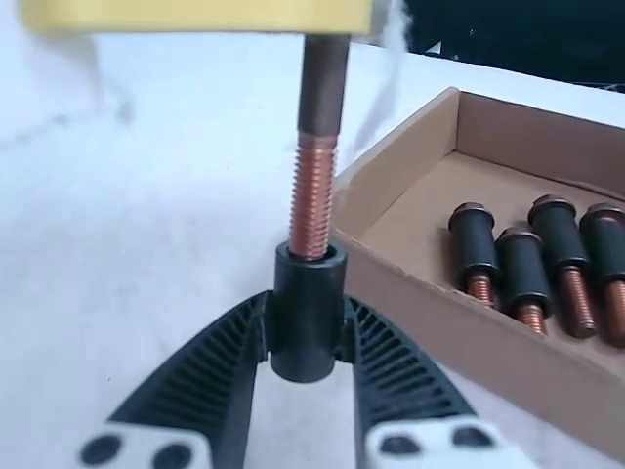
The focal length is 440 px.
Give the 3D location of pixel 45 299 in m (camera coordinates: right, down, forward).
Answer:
(-0.131, 0.031, 0.210)

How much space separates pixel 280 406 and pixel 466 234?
0.118 metres

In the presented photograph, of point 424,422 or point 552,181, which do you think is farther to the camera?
point 552,181

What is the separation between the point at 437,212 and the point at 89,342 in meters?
0.188

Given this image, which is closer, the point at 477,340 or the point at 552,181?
the point at 477,340

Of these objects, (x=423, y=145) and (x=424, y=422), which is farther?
(x=423, y=145)

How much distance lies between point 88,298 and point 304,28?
0.183m

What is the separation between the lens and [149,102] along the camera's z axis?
36.0cm

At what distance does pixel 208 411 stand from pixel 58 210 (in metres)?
0.222

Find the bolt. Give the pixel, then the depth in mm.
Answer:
[314,200], 109 mm

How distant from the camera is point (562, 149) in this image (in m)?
0.251

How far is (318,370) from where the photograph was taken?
0.123m

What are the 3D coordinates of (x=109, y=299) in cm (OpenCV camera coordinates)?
(-10.2, 3.1, 21.2)

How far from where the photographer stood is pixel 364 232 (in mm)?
244

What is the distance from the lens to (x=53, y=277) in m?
0.219

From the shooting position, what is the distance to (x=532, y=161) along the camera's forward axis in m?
0.266

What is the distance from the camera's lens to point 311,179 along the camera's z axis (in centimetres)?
10.7

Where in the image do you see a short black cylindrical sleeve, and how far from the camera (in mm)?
(310, 342), 119 mm

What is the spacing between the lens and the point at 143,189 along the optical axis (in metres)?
0.275
